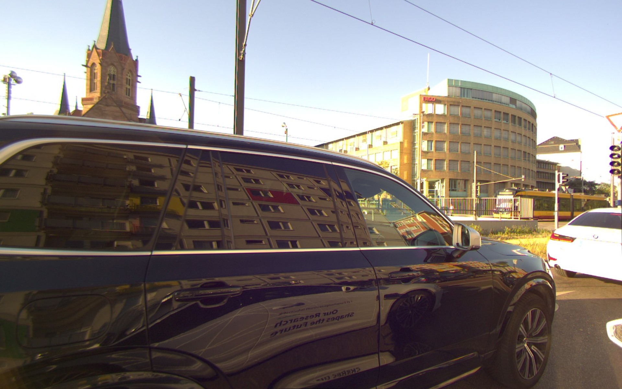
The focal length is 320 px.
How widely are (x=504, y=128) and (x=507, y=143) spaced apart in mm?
3127

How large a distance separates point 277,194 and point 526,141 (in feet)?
293

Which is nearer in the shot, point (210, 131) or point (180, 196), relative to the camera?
point (180, 196)

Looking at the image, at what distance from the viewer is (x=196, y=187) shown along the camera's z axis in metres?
1.41

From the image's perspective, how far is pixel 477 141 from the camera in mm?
64527

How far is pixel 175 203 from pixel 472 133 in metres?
71.7

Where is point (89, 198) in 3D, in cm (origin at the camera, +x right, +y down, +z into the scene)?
(-84, 1, 120)

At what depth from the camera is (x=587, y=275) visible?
633cm

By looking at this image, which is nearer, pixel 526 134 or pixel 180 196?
pixel 180 196

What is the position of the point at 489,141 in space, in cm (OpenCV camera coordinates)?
(3618, -1098, 6556)

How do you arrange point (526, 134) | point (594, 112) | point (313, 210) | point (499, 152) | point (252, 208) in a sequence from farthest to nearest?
1. point (526, 134)
2. point (499, 152)
3. point (594, 112)
4. point (313, 210)
5. point (252, 208)

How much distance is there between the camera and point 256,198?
60.6 inches

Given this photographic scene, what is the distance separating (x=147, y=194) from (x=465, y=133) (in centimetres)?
7054

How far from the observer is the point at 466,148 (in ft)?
210

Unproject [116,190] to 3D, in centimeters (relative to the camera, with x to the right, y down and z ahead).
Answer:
(-78, -2, 126)

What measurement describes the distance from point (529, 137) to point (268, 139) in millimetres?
92233

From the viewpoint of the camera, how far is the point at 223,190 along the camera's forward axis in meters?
1.44

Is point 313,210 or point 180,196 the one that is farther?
point 313,210

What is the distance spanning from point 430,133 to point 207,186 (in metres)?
66.0

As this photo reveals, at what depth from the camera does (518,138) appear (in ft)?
233

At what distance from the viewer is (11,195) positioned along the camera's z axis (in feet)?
3.31

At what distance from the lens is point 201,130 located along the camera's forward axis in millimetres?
1563

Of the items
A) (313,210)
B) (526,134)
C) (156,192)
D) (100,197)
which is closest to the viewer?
(100,197)
